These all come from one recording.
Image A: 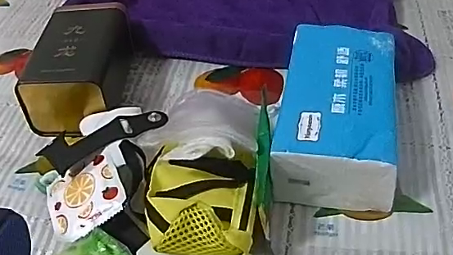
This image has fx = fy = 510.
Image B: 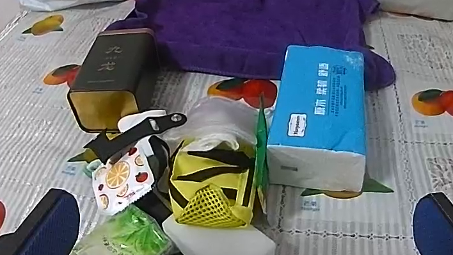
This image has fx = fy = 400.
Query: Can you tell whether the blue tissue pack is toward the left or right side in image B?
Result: right
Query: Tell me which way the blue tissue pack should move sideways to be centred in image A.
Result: left
